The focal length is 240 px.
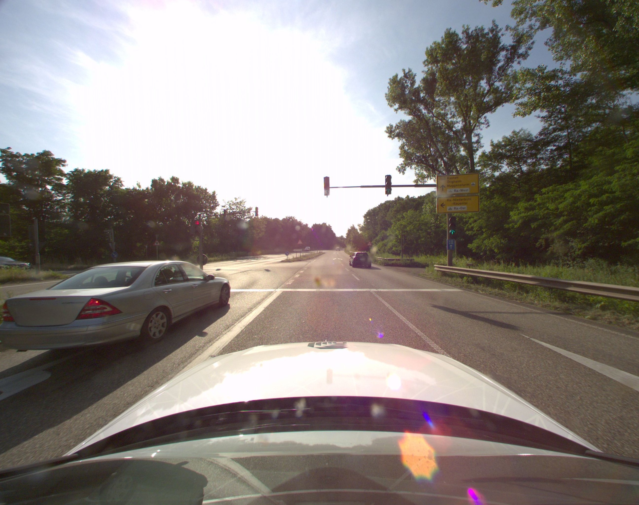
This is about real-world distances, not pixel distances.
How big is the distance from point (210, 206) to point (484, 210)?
44.2 m

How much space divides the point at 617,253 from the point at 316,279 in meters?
22.2

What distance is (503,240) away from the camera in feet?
77.4

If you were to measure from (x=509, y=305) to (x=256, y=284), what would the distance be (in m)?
9.50

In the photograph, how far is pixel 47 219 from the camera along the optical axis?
3340 centimetres

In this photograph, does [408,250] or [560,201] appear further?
[408,250]

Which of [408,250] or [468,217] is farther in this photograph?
[408,250]

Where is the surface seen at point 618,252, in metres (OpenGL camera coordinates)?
(23.27, -0.09, -18.89)

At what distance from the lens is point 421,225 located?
38215mm

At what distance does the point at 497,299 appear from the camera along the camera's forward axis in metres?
7.36

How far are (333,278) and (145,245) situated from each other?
1404 inches

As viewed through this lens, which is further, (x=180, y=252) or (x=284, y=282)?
(x=180, y=252)

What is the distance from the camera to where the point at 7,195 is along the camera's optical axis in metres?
33.5

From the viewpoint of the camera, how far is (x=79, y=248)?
35281 millimetres

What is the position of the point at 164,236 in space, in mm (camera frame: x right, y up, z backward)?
(-27061, 2494, -40489)

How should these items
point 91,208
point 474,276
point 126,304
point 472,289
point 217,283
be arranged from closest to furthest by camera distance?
point 126,304 < point 217,283 < point 472,289 < point 474,276 < point 91,208

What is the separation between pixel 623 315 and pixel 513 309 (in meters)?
1.85

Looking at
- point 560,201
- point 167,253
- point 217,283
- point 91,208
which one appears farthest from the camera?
point 167,253

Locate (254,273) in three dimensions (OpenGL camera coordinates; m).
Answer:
(-4.86, -1.53, -16.74)

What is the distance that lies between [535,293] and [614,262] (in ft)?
55.5

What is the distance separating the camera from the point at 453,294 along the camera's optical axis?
830cm

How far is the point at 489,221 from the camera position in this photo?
2688 cm

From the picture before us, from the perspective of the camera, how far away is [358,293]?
28.3 feet
